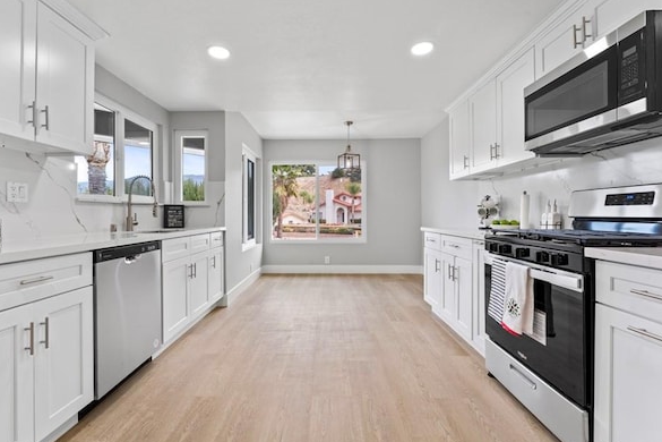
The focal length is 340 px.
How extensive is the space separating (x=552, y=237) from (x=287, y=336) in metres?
2.24

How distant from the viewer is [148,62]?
282 cm

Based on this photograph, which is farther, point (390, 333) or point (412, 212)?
point (412, 212)

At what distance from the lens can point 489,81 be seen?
3.01 meters

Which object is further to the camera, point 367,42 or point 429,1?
point 367,42

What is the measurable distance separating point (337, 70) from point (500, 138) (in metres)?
1.50

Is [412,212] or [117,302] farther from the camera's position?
[412,212]

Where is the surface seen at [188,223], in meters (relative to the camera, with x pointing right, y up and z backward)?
(-1.77, -0.03, -4.19)

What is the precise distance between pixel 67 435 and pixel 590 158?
3.42 metres

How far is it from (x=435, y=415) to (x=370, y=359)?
764 mm

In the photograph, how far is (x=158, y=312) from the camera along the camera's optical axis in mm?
2575

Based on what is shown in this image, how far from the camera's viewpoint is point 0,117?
5.34 ft

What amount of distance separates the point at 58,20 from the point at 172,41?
0.69 meters

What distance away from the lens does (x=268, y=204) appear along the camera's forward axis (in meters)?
6.30

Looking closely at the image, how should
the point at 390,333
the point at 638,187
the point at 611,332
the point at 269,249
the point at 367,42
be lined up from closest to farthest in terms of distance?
1. the point at 611,332
2. the point at 638,187
3. the point at 367,42
4. the point at 390,333
5. the point at 269,249

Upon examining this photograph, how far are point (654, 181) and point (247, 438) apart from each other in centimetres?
250

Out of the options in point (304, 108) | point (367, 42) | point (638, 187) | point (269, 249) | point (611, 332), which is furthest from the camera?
point (269, 249)

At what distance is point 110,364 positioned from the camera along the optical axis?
195cm

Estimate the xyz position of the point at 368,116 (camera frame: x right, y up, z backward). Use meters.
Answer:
(0.52, 1.47, -4.80)

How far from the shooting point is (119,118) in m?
3.18

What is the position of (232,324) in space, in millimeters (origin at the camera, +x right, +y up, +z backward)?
(-993, -1040, -3416)

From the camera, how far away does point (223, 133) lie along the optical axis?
4.21 m

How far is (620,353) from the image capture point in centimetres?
136
